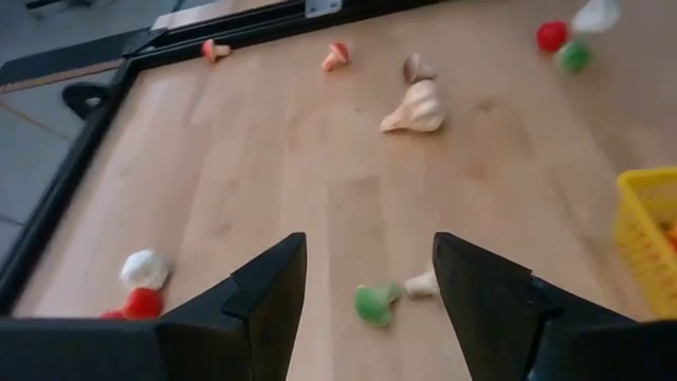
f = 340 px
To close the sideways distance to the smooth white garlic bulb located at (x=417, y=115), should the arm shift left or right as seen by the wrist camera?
right
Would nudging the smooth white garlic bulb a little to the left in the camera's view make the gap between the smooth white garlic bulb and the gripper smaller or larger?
smaller
